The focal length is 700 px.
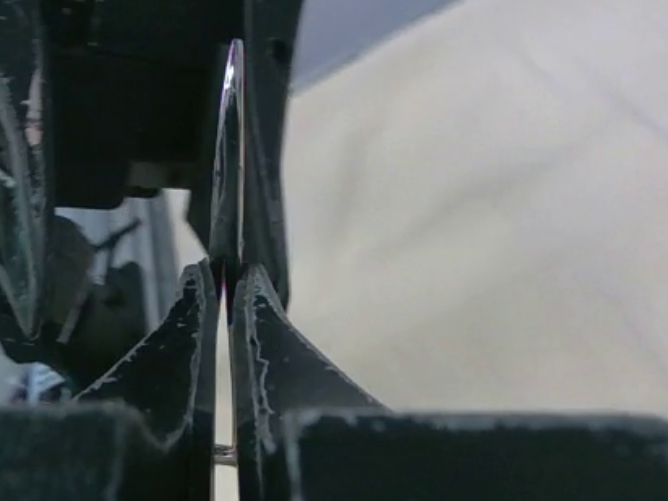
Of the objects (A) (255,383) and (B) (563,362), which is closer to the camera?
(A) (255,383)

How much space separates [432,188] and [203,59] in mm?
330

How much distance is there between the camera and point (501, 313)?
1.429 feet

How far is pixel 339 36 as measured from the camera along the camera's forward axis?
2.486 feet

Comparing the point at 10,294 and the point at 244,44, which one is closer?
the point at 10,294

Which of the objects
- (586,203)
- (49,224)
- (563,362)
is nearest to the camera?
(49,224)

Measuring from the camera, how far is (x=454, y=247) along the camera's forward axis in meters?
0.481

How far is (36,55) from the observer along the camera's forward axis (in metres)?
0.157

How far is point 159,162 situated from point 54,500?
199 millimetres

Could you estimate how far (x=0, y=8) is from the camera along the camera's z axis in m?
0.156

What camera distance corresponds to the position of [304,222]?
0.553 meters

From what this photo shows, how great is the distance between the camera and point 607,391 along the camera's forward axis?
1.260ft

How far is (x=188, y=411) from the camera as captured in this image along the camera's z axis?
0.241 feet

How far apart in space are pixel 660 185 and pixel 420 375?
0.184 meters

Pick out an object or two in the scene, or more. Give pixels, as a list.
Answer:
- thin steel [231, 132]

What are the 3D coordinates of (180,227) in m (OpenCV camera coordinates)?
(-0.138, -0.020, 0.618)

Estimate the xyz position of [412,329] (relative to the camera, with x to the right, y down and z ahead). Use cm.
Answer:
(4.7, 4.9, 45.4)

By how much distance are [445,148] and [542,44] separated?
0.123 meters
